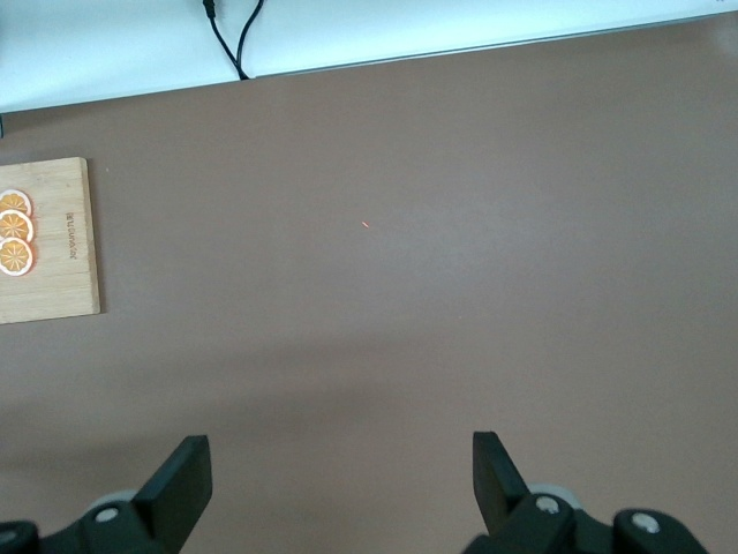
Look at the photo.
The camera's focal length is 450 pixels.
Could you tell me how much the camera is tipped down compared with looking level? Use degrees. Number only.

86

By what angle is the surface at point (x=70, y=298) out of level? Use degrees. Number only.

2

